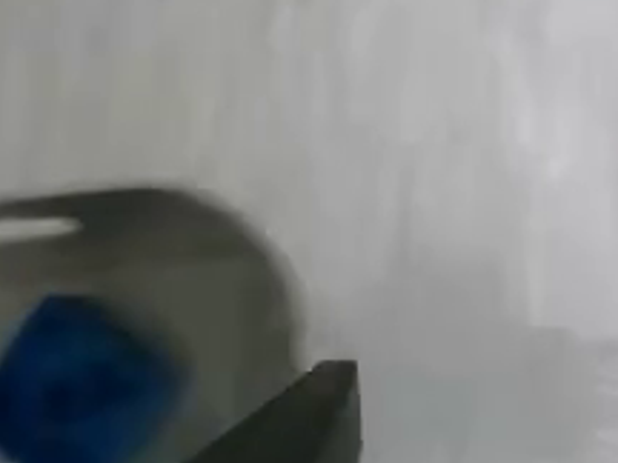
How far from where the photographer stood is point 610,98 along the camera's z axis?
21.2cm

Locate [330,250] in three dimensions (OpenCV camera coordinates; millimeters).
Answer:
(6, 4, 219)

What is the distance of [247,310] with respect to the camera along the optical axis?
219 mm

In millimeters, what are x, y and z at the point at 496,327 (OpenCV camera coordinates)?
(44, 22, 212)

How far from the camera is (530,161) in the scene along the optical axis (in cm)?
21.4

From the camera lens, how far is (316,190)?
0.722ft

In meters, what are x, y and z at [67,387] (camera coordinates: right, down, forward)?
(-0.049, 0.032, 0.199)

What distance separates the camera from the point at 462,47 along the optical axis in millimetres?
218

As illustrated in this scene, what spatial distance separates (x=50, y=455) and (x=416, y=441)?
0.079m

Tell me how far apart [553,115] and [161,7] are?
0.097 meters

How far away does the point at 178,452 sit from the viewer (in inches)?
8.59

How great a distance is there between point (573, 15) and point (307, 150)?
7.0cm

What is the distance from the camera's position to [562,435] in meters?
0.208

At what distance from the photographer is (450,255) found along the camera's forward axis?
215mm

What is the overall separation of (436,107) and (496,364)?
0.202ft

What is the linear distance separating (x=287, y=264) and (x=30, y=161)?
2.60 inches

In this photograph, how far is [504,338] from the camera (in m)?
0.211

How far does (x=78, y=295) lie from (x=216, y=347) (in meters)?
0.034
